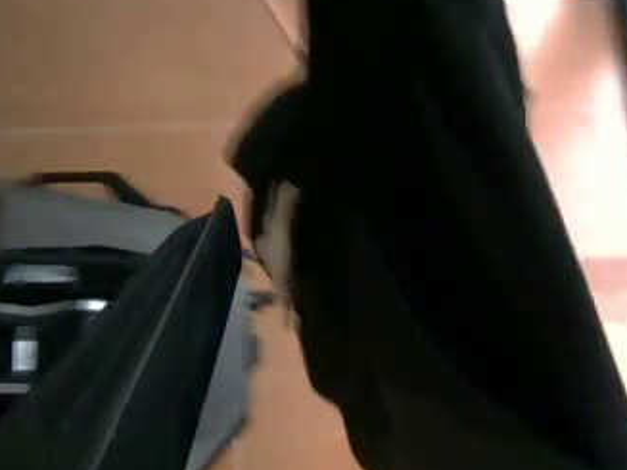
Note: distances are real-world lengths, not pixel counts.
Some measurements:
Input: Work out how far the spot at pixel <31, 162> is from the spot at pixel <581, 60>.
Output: 1.23 metres
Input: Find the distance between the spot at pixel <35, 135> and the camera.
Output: 1.42 metres
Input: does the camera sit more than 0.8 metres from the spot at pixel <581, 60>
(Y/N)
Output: Y
